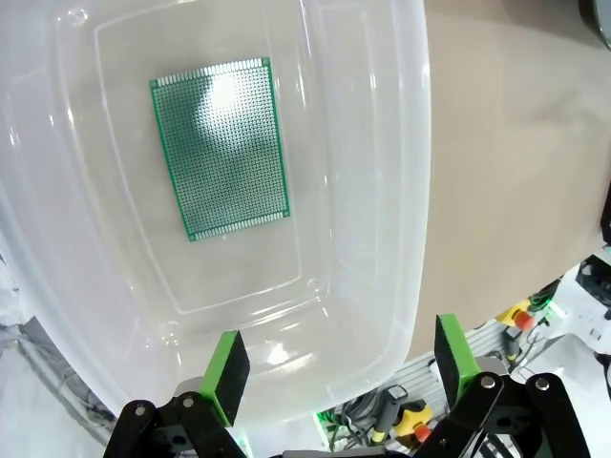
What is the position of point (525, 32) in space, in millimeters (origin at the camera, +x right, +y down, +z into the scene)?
(233, -213, 269)

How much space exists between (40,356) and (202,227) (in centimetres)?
159.7

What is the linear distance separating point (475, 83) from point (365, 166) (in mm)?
170

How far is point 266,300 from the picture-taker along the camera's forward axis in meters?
0.30

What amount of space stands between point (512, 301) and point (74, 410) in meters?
2.00

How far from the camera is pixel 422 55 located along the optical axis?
140 millimetres

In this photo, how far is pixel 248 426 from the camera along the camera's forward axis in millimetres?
223

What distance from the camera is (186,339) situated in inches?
11.60

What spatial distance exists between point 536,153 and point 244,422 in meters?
0.42

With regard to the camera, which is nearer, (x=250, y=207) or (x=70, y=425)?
(x=250, y=207)

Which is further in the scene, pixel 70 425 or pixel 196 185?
pixel 70 425

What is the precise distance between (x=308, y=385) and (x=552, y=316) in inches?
34.10

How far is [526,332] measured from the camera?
0.84 metres

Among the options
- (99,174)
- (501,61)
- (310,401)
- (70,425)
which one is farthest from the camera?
(70,425)

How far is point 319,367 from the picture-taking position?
263mm

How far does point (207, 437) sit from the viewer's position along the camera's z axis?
0.08 m

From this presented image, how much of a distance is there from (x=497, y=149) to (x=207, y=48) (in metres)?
0.30

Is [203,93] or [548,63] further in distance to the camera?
[548,63]

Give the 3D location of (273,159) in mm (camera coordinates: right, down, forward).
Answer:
(-23, -54, 248)

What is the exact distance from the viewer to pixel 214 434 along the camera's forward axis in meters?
0.08

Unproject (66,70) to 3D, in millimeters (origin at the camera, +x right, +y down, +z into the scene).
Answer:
(-154, -106, 167)

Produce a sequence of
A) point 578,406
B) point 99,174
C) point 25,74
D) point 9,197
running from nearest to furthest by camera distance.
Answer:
point 9,197, point 25,74, point 99,174, point 578,406

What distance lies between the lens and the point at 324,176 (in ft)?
0.87
